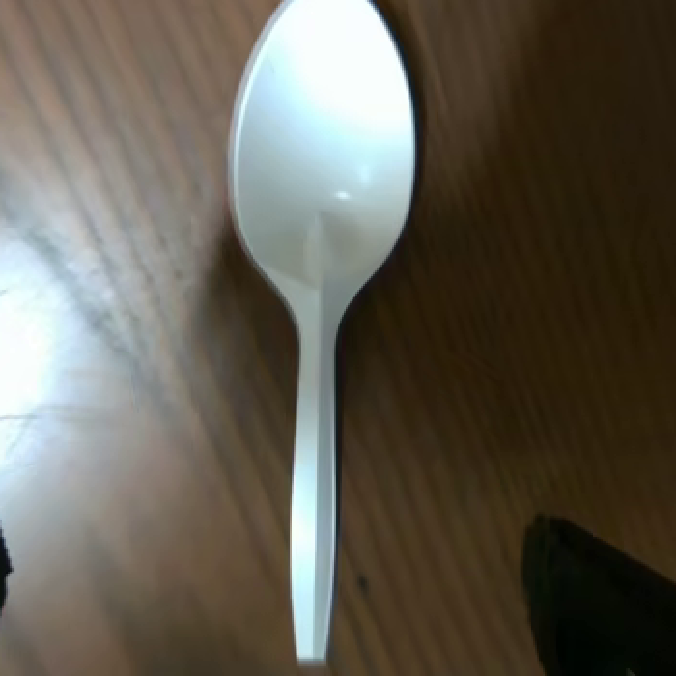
What's the remaining forward stroke to the white spoon at pixel (323,122)?
Options: 125 millimetres | 63 millimetres | 246 millimetres
Answer:
63 millimetres
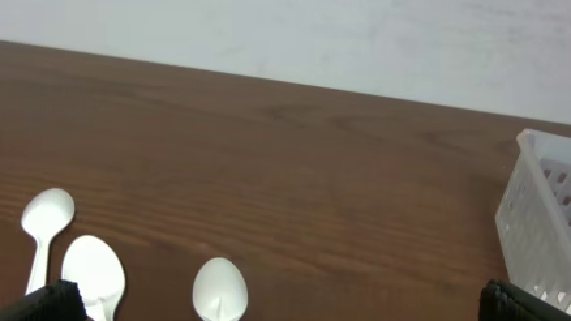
What's the remaining forward stroke to the white plastic spoon at pixel (48,212)?
Options: 357 millimetres | 209 millimetres | 123 millimetres | 610 millimetres
Answer:
209 millimetres
